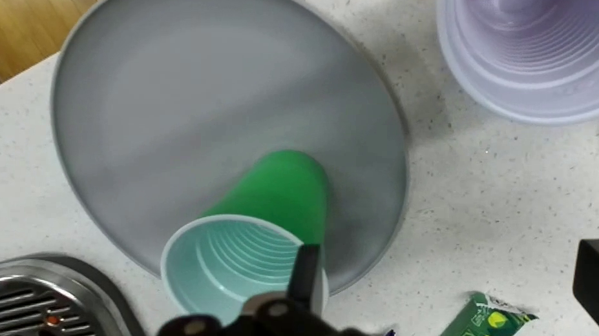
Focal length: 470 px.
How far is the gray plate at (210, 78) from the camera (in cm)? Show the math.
True size ≈ 24.0 cm
Opposite edges: (52, 113), (404, 148)
Apparent size = √((404 − 52)² + (148 − 113)²) = 354 px
Depth = focal length × true size / apparent size = 470 × 24.0 / 354 = 31.9 cm
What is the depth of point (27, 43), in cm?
109.5
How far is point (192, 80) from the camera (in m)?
0.32
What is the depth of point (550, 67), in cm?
23.9
